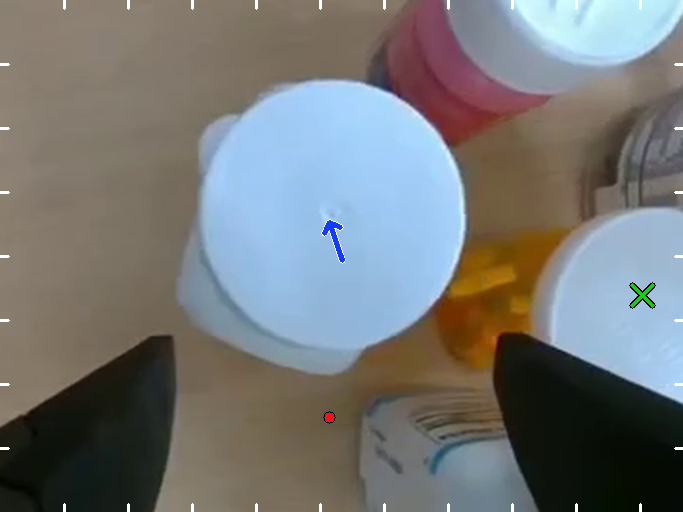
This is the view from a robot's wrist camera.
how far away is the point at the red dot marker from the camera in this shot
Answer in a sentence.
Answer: In this image, the depth of the point at the red dot marker is roughly 17.6 centimeters.
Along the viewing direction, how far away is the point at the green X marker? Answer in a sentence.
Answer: The z-distance from the camera to the point at the green X marker is 12.0 centimeters.
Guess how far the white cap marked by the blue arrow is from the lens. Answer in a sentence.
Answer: The white cap marked by the blue arrow lies at roughly 9.1 centimeters from the camera.
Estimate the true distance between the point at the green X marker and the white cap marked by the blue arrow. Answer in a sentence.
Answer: The real-world distance between the point at the green X marker and the white cap marked by the blue arrow is approximately 6.5 centimeters.
